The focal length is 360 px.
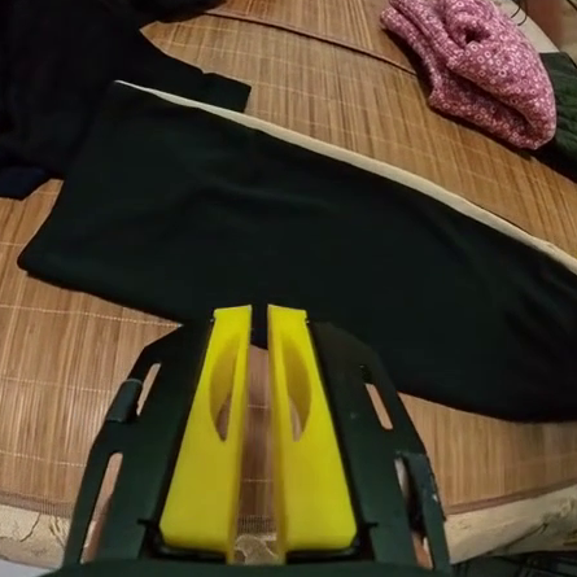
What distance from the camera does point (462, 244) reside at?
567mm

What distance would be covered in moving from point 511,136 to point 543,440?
0.66 m

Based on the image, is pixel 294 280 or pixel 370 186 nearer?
pixel 294 280

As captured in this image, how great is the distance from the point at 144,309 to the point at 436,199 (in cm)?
47.9

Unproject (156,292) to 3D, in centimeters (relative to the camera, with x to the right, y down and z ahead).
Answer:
(-15.1, 0.3, 40.0)

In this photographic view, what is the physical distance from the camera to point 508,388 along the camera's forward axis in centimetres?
49.9

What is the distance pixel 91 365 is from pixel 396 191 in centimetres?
49.2

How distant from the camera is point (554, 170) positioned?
2.765ft

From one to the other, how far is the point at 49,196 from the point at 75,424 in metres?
0.30

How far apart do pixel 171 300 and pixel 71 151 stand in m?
0.27

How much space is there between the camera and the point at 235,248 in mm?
446

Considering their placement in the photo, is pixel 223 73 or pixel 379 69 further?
pixel 379 69

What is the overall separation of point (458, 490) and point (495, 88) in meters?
0.74

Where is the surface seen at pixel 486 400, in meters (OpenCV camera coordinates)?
(0.295, 0.157, 0.478)

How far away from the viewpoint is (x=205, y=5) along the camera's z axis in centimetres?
64.2

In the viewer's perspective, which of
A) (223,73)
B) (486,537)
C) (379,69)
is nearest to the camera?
(486,537)

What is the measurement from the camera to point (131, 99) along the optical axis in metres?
0.46

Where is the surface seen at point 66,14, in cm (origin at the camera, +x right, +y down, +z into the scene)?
(-29.3, -39.0, 36.6)

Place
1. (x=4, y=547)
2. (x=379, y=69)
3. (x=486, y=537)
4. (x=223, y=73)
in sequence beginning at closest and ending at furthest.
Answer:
1. (x=4, y=547)
2. (x=486, y=537)
3. (x=223, y=73)
4. (x=379, y=69)

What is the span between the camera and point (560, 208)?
2.565 ft

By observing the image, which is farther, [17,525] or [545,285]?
[545,285]

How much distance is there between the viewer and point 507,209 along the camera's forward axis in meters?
0.69

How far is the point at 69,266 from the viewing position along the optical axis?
378 mm
